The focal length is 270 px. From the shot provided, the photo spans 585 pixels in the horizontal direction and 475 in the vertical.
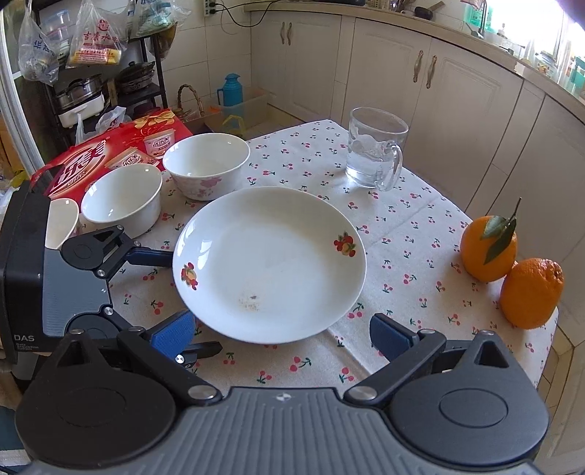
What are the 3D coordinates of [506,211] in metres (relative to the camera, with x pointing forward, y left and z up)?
(0.762, -0.840, 0.150)

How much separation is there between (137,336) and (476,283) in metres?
0.348

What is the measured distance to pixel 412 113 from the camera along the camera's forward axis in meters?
0.918

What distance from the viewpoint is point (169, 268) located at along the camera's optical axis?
10.80 inches

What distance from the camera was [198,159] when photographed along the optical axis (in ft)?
1.151

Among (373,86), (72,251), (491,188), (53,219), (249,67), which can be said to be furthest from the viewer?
(249,67)

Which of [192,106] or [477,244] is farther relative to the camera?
[192,106]

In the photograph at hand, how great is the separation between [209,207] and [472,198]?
3.381 feet

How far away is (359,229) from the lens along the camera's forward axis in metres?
0.318

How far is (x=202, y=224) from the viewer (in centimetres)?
27.8

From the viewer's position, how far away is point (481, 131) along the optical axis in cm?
71.3

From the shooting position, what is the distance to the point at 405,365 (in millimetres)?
66

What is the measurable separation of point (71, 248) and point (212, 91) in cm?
175.1

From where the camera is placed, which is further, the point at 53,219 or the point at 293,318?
the point at 53,219

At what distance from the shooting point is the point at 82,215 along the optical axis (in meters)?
0.322

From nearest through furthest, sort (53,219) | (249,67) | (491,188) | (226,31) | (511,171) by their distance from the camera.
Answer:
(53,219) → (511,171) → (491,188) → (226,31) → (249,67)

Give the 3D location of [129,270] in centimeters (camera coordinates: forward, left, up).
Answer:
(26.7, 17.0, -2.2)

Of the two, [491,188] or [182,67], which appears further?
[182,67]

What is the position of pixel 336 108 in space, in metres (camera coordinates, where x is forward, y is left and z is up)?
(1.236, -0.269, 0.728)

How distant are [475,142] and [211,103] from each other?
5.049 ft

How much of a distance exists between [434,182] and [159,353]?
1.193 metres

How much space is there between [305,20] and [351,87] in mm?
471

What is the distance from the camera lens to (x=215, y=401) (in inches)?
2.09
